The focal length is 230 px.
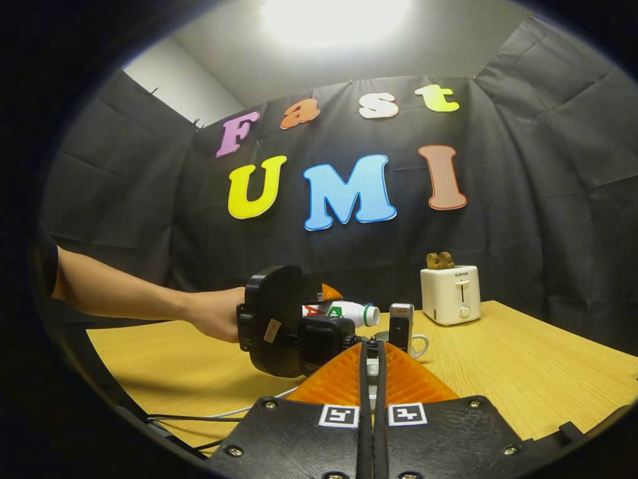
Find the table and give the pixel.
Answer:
(546, 362)

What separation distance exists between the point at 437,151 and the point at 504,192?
326 millimetres

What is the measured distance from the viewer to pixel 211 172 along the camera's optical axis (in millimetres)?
1127

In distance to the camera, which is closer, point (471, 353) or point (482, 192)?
point (471, 353)

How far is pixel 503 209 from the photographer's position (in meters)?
0.58

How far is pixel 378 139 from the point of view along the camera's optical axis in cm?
84.9

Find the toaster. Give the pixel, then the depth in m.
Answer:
(450, 294), 0.434 m

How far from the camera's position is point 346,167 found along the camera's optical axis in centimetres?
85.5

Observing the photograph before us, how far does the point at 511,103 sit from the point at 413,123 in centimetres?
52.8

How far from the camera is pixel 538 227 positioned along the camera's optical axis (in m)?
0.47

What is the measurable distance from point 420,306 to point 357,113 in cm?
104.0

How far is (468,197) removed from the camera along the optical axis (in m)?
0.67

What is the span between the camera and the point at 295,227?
0.87m

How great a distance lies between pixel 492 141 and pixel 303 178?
2.680 ft

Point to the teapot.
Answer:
[417,353]

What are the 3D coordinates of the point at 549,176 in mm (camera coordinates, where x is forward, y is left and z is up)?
(425, -770, 272)

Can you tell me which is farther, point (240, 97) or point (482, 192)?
point (240, 97)

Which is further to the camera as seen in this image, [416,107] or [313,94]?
[313,94]

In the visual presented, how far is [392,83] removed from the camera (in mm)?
944

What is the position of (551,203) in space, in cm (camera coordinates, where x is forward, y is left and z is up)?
(41.9, -74.4, 15.4)
